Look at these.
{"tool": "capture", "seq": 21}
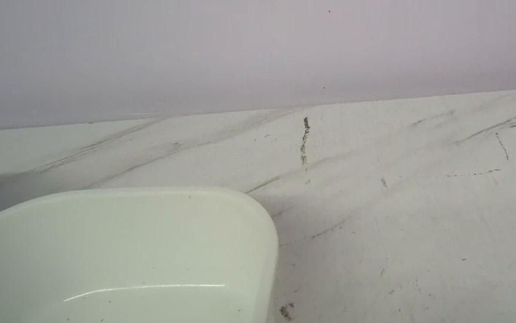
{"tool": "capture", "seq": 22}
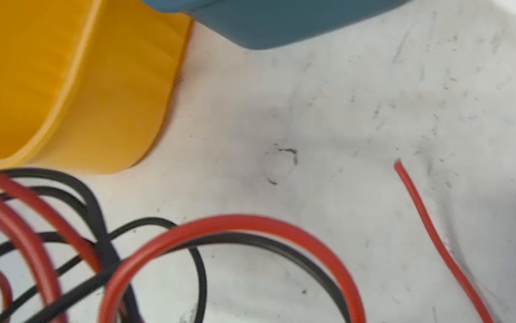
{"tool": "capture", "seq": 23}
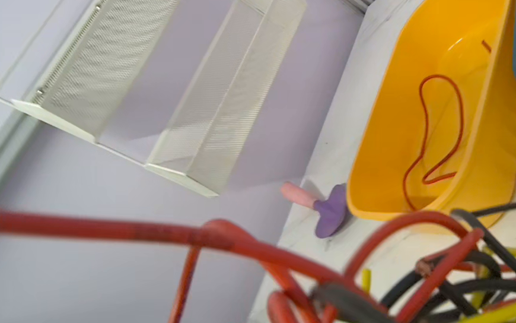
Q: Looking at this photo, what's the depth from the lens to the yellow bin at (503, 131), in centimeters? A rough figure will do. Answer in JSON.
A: {"result_cm": 26}
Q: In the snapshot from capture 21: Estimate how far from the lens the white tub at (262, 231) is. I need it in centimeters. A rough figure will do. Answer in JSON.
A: {"result_cm": 20}
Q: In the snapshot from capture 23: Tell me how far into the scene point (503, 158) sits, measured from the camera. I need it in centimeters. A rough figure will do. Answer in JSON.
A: {"result_cm": 26}
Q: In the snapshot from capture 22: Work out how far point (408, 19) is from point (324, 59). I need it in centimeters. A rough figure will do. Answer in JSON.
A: {"result_cm": 5}
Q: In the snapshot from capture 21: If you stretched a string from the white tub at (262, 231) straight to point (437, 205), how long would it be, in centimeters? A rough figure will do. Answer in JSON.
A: {"result_cm": 14}
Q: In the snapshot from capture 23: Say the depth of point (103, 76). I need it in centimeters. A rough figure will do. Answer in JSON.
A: {"result_cm": 54}
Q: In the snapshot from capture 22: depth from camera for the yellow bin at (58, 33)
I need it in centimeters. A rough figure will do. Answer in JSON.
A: {"result_cm": 37}
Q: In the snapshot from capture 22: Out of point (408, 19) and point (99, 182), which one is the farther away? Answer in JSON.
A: {"result": "point (99, 182)"}
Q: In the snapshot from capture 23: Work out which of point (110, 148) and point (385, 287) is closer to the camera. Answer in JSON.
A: {"result": "point (385, 287)"}
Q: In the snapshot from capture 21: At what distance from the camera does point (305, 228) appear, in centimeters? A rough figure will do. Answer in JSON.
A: {"result_cm": 28}
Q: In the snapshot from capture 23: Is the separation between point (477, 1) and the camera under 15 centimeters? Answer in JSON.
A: {"result": false}
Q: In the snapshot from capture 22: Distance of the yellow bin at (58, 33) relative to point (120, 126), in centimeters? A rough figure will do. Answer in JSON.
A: {"result_cm": 17}
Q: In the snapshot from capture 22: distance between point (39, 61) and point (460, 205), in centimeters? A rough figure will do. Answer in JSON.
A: {"result_cm": 34}
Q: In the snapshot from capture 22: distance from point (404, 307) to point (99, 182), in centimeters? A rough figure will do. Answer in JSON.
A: {"result_cm": 23}
